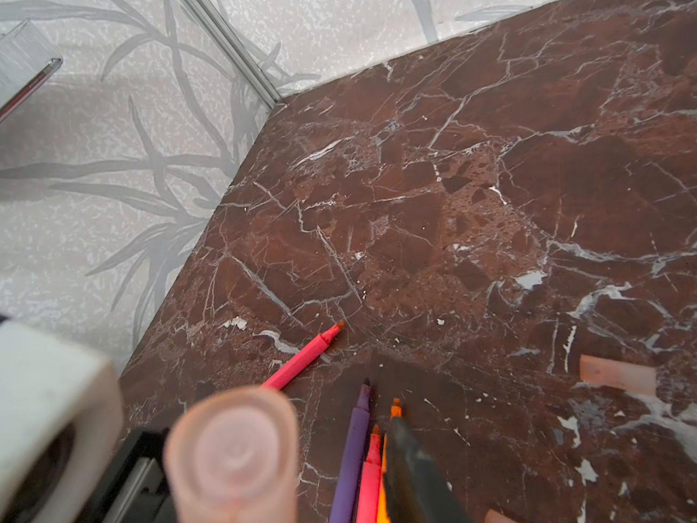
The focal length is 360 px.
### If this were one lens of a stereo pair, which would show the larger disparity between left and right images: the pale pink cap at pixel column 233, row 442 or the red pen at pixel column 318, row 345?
the pale pink cap

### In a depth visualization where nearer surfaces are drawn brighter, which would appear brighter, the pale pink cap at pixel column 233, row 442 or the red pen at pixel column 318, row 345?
the pale pink cap

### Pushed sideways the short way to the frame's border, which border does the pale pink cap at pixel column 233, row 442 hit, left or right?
left

